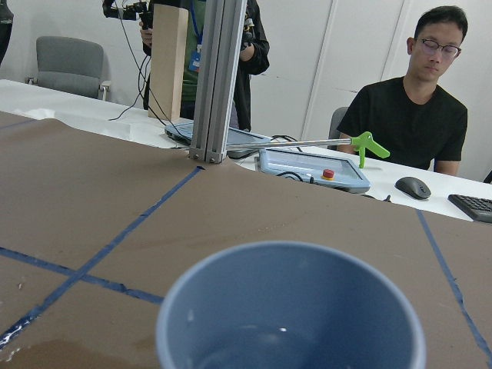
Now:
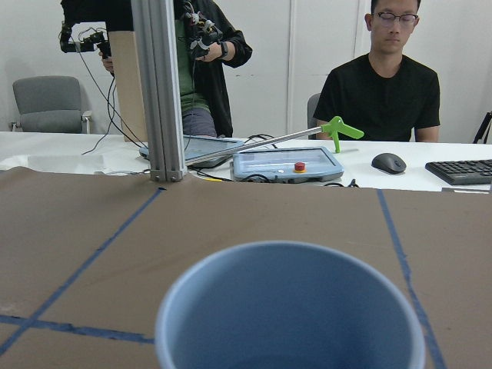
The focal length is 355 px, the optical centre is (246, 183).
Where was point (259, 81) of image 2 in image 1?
[283, 85]
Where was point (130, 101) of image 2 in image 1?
[162, 78]
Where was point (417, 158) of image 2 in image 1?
[440, 188]
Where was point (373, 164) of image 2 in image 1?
[396, 186]
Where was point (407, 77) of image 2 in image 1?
[438, 107]
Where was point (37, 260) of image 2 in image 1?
[80, 214]
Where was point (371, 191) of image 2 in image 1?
[411, 209]
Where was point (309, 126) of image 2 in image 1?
[330, 137]
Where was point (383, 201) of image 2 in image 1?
[424, 222]
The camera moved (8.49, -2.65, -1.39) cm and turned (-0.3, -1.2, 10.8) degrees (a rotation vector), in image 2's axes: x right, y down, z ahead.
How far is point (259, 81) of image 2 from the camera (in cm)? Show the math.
Same point in image 1: (283, 85)
Lens distortion: small
With the camera's turn undone = (283, 85) rotated by (0.3, 1.2, -10.8) degrees = (271, 77)
Parallax in x = 271 − 259 = 12 px
Pixels from centre = 271 − 246 = 25 px
Depth = (focal length × move right − pixels from centre × move ahead) / parallax = (355 × 8.49 − 25 × (-1.39)) / 12 = (3013.95 − (-34.75)) / 12 = 3048.7 / 12 = 254.1 cm
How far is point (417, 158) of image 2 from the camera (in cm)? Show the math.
Same point in image 1: (440, 188)
Lens distortion: small
With the camera's turn undone = (440, 188) rotated by (0.3, 1.2, -10.8) degrees = (447, 149)
Parallax in x = 447 − 417 = 30 px
Pixels from centre = 447 − 246 = 201 px
Depth = (focal length × move right − pixels from centre × move ahead) / parallax = (355 × 8.49 − 201 × (-1.39)) / 30 = (3013.95 − (-279.39)) / 30 = 3293.34 / 30 = 109.8 cm
